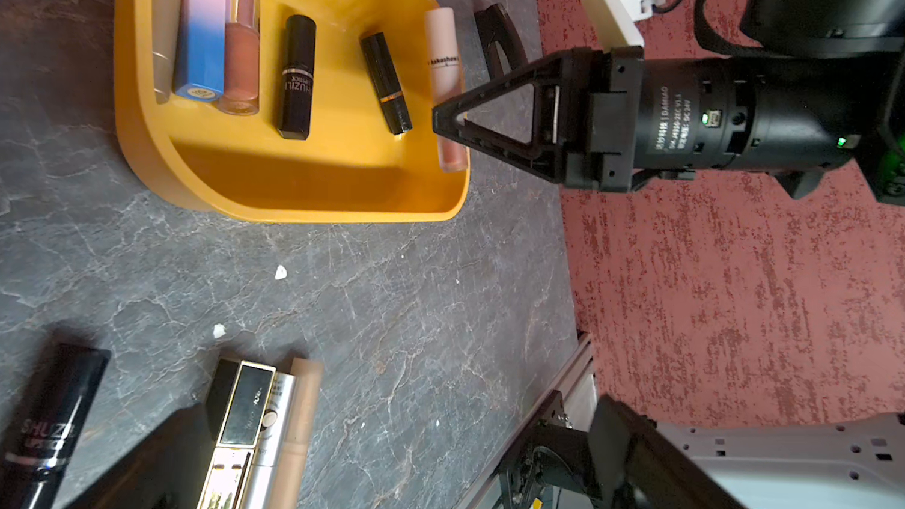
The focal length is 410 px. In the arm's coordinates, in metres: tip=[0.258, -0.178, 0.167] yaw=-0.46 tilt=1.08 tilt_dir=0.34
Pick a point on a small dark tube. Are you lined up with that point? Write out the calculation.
Small dark tube: at (38, 449)
Where the gripper would land, going straight down: (131, 357)
Gap right in the image ~ -0.033 m
Gap up in the image ~ -0.026 m
Image right, in the arm's axes = (cos(yaw), sin(yaw)) = (cos(-0.46), sin(-0.46)) = (0.896, -0.444)
Image up, in the arm's axes = (-sin(yaw), cos(yaw)) = (0.444, 0.896)
Move = gap right * image right + gap up * image up = -0.033 * (0.896, -0.444) + (-0.026) * (0.444, 0.896) = (-0.041, -0.009) m
Goal = tip + move = (0.258, -0.178) + (-0.041, -0.009) = (0.217, -0.187) m
Length of the move = sqrt((-0.041)**2 + (-0.009)**2) = 0.042 m
Lined up (within 0.02 m)? 0.042 >= 0.02, so no
